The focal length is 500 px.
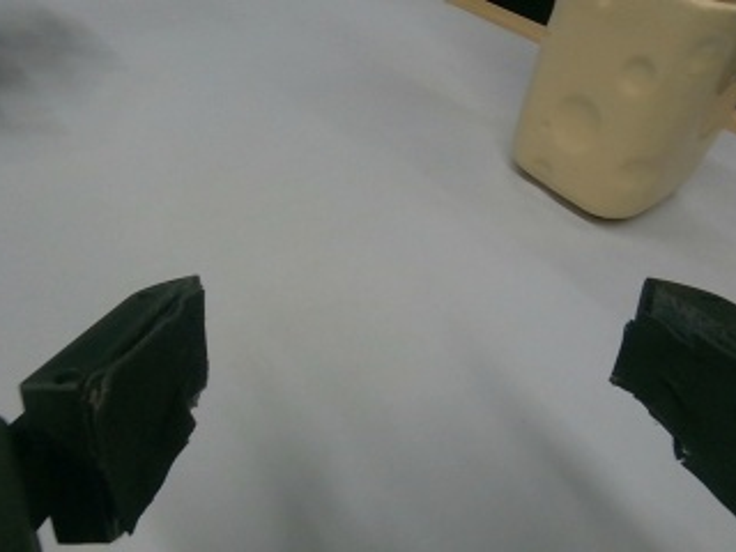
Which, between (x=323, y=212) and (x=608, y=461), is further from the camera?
(x=323, y=212)

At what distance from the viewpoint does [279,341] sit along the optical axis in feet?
0.657

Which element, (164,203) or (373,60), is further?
(373,60)

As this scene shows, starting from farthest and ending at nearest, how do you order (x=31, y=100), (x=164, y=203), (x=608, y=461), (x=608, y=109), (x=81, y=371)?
(x=31, y=100), (x=164, y=203), (x=608, y=109), (x=608, y=461), (x=81, y=371)

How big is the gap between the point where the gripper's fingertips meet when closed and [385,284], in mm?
114

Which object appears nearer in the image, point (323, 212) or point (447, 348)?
point (447, 348)

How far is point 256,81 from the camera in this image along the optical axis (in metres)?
0.352

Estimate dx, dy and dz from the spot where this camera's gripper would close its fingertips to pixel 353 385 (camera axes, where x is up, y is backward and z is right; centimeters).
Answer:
(-3.5, -7.7, -1.4)

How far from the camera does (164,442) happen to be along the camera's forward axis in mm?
74

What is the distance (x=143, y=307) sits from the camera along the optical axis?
2.96 inches

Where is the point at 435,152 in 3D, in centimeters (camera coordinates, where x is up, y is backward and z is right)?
(7.5, -30.4, 4.1)

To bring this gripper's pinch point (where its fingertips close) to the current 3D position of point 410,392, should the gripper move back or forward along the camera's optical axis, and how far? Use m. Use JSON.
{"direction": "forward", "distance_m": 0.076}

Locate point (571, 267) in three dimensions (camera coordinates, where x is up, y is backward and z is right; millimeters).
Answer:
(4, -243, 99)

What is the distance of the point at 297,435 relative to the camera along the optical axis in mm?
174

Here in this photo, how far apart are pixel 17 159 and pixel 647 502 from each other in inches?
13.08

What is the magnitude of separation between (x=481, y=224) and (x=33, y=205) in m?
0.225

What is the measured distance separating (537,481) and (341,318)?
0.313ft

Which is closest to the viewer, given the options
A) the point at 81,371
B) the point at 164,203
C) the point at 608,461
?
the point at 81,371

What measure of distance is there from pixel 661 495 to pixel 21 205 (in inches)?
11.84

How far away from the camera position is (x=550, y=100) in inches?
9.90

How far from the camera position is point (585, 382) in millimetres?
198

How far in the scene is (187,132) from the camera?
0.985 feet

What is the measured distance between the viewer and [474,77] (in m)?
0.383

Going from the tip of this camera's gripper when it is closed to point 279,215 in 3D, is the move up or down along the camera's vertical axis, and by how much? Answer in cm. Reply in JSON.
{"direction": "up", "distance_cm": 3.7}

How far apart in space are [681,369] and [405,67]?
352 mm

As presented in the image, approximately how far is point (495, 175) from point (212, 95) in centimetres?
19.3

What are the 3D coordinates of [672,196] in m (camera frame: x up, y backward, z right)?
(0.046, -0.292, 0.178)
